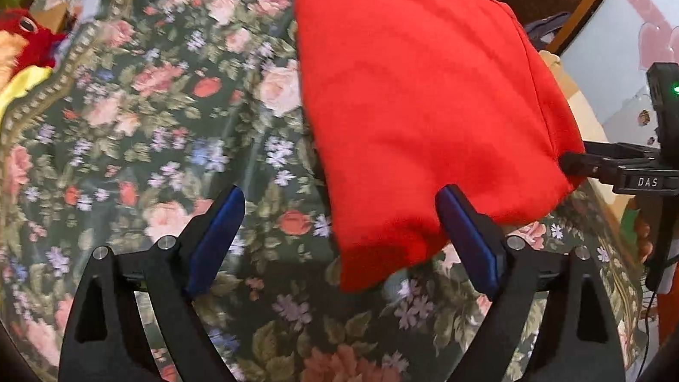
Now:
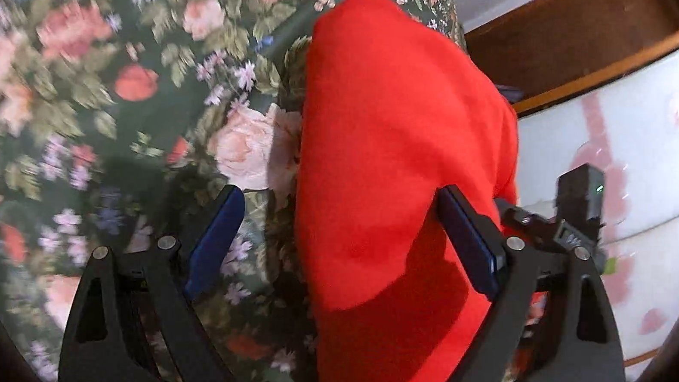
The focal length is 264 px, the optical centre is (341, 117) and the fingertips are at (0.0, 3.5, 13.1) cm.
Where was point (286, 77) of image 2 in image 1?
[292, 43]
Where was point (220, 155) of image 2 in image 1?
[263, 98]
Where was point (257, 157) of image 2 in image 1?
[288, 92]
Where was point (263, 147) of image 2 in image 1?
[290, 85]
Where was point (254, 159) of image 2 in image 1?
[286, 93]
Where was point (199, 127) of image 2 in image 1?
[245, 82]
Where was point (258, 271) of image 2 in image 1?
[301, 161]
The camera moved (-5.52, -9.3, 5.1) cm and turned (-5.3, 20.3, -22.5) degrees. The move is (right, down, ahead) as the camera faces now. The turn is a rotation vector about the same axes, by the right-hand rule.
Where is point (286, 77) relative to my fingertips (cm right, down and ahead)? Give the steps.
Same point in image 1: (292, 43)
Lens distortion: small
Corrected for the turn = (292, 43) rotated by (5.3, -20.3, 22.5) degrees = (228, -30)
Shift in y = -30 - 77 = -107 px
Pixels from centre = -30 - 117 = -147 px
Depth = (focal length * move down - pixels from centre * move ahead) / shift = (264 * (-9.3) - (-147) * 5.1) / (-107) = (-2455.2 - (-749.7)) / (-107) = -1705.5 / (-107) = 15.9 cm
Right of the camera = (x - centre x) * depth / focal length = (286 - 341) * 15.9 / 264 = -3.3 cm
Down from the camera = (y - centre y) * depth / focal length = (77 - 117) * 15.9 / 264 = -2.4 cm
Offset = (right, down, depth) - fingertips = (-3.3, -2.4, 15.9) - (0.0, 3.5, 13.1) = (-3.3, -5.9, 2.8) cm
Between the fingers? no
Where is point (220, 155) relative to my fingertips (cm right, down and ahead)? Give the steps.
Same point in image 1: (263, 98)
Lens distortion: small
Corrected for the turn = (263, 98) rotated by (5.3, -20.3, 22.5) degrees = (167, 12)
Shift in y = 12 - 155 = -143 px
Pixels from centre = 12 - 117 = -105 px
Depth = (focal length * move down - pixels from centre * move ahead) / shift = (264 * (-9.3) - (-105) * 5.1) / (-143) = (-2455.2 - (-535.5)) / (-143) = -1919.7 / (-143) = 13.4 cm
Right of the camera ~ -6.6 cm
Down from the camera ~ 2.1 cm
Offset = (right, down, depth) - fingertips = (-6.6, 2.1, 13.4) - (0.0, 3.5, 13.1) = (-6.6, -1.4, 0.3) cm
Between the fingers? no
